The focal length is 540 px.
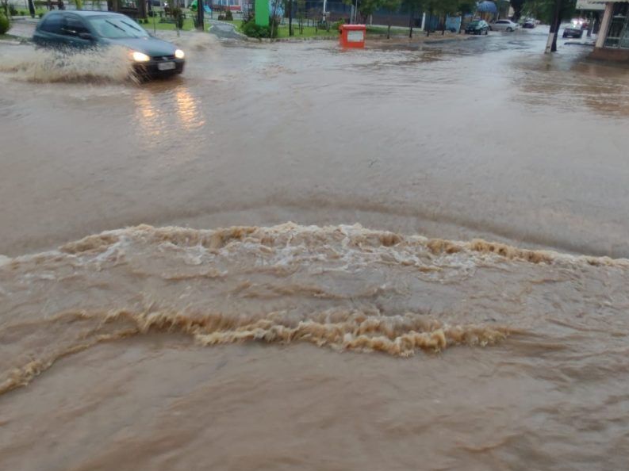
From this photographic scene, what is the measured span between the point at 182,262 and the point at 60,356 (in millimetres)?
1173

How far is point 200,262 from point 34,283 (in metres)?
1.10

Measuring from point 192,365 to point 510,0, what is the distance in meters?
82.8

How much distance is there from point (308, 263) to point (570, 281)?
6.39 feet

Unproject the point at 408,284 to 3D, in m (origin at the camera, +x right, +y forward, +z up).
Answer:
(0.67, 3.84, -0.34)

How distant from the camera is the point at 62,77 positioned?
1128 cm

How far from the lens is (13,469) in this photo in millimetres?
2330

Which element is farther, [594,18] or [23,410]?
[594,18]

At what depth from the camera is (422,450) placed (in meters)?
2.48

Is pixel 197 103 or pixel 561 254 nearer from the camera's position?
pixel 561 254

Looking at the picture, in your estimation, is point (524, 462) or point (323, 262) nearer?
point (524, 462)

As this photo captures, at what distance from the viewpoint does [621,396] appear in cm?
287

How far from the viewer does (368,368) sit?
302cm

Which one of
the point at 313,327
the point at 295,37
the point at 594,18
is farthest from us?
the point at 594,18

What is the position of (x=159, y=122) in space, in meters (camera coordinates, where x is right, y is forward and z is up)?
(-2.34, 8.07, 1.71)

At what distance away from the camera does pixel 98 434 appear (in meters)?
2.52

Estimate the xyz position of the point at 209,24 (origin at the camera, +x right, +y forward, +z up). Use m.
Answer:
(-6.51, 32.84, 13.06)

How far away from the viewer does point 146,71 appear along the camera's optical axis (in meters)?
11.1

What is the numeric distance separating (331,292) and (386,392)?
1.00m

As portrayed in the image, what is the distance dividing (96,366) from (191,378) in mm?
538

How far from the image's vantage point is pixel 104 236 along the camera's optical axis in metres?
4.34

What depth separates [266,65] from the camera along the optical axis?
15668mm

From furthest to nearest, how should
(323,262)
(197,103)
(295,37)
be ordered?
(295,37) > (197,103) > (323,262)
